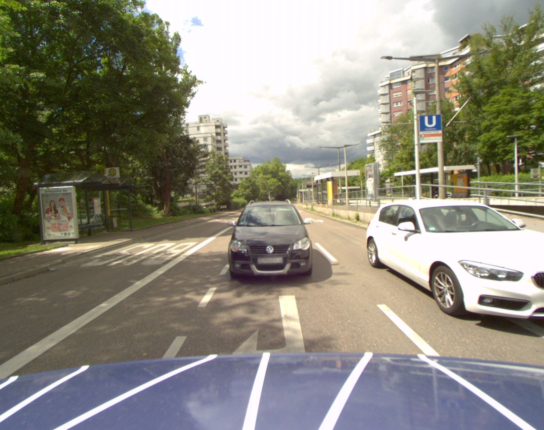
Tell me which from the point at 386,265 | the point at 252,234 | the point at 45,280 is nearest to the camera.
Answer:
the point at 386,265

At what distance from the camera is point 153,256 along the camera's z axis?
9.54m

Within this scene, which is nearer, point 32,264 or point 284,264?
point 284,264

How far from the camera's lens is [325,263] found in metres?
7.65

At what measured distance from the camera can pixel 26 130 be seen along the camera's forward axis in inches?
498

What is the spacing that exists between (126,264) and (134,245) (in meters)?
3.71

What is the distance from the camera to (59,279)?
6.97 metres

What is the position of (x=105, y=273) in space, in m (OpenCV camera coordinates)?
(-4.10, 1.43, 7.42)

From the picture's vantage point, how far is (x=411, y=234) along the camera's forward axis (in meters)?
4.68

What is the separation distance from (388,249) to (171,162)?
28.6 metres

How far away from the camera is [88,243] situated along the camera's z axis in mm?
12340

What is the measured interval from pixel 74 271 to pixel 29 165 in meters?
11.3

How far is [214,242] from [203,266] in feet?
14.9

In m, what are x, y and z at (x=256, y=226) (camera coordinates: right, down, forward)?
(-0.37, 0.27, 7.35)

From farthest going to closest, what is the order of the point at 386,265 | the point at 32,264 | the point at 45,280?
the point at 32,264 → the point at 45,280 → the point at 386,265

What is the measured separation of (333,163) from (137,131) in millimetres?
36291

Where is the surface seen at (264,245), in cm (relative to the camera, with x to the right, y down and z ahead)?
(-14, 56, 555)

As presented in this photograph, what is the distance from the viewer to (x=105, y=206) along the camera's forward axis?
1580 cm

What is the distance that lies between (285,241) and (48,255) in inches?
340

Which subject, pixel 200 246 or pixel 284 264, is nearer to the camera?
pixel 284 264

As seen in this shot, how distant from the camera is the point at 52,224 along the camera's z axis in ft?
37.2

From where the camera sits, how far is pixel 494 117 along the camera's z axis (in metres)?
44.8

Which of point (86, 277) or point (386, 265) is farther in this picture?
point (86, 277)
